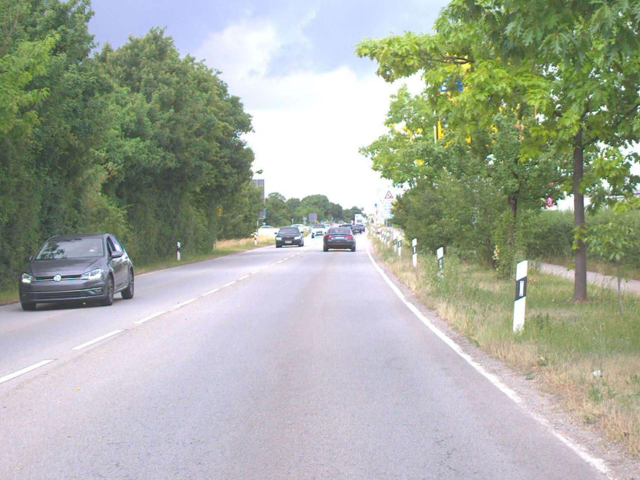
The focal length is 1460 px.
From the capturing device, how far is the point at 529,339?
16.5 meters

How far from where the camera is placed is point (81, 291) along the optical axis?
28723 millimetres

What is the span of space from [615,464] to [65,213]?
110 ft

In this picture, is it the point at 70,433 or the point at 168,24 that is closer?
the point at 70,433

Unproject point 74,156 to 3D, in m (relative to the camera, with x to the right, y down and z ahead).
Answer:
(-7.29, -2.47, 43.19)

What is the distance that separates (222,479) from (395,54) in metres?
16.5

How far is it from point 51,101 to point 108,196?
49.1 feet

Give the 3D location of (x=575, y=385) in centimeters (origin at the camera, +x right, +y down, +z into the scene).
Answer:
(223, 126, 1273)

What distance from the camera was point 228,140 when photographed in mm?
68714

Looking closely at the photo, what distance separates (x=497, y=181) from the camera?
40.7m

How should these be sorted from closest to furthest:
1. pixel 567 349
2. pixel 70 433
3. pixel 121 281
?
pixel 70 433 → pixel 567 349 → pixel 121 281

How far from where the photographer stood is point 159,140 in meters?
52.7

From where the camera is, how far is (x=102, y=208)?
154 ft

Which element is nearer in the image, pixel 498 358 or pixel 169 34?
pixel 498 358

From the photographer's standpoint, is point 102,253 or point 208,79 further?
point 208,79

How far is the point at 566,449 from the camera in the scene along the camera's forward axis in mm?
9434

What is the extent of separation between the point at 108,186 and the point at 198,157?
46.8 feet

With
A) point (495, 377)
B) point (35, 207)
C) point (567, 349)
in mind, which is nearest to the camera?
point (495, 377)

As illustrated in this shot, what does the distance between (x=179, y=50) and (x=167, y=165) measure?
6914mm

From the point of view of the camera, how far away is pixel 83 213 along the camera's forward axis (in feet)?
146

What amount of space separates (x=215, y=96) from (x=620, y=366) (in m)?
52.6

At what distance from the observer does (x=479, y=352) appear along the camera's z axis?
16.6m

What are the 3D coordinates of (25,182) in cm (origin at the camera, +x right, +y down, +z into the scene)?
(-693, -135, 3425)
